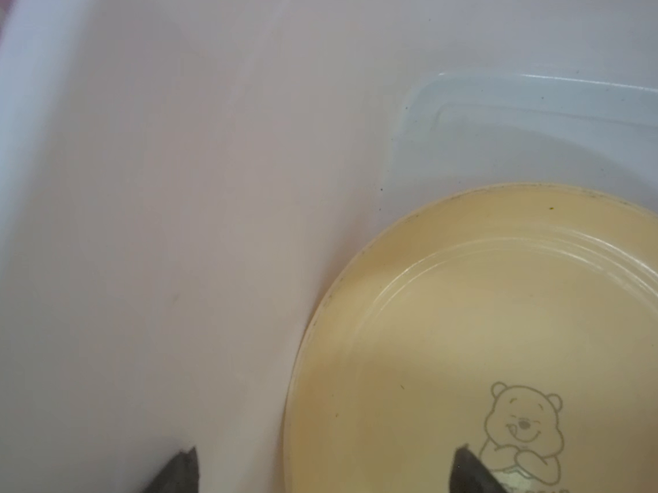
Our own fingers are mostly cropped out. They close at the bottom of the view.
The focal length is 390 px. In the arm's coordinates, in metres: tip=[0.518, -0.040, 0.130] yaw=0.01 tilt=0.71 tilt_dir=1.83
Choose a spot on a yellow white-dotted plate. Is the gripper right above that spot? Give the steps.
Yellow white-dotted plate: at (533, 326)
Where the gripper would land: (367, 406)
Gap right in the image ≈ 0.078 m
Gap up in the image ≈ 0.035 m
Image right, in the arm's axes = (cos(yaw), sin(yaw)) = (cos(0.01), sin(0.01)) = (1.000, 0.010)
Image up, in the arm's axes = (-sin(yaw), cos(yaw)) = (-0.010, 1.000)
Move = gap right × image right + gap up × image up = 0.078 × (1.000, 0.010) + 0.035 × (-0.010, 1.000) = (0.078, 0.036) m
Target = tip + move = (0.518, -0.040) + (0.078, 0.036) = (0.596, -0.004) m
Distance to move = √(0.078² + 0.036²) = 0.086 m
Lined up (within 0.02 m)? 0.086 ≥ 0.02, so no
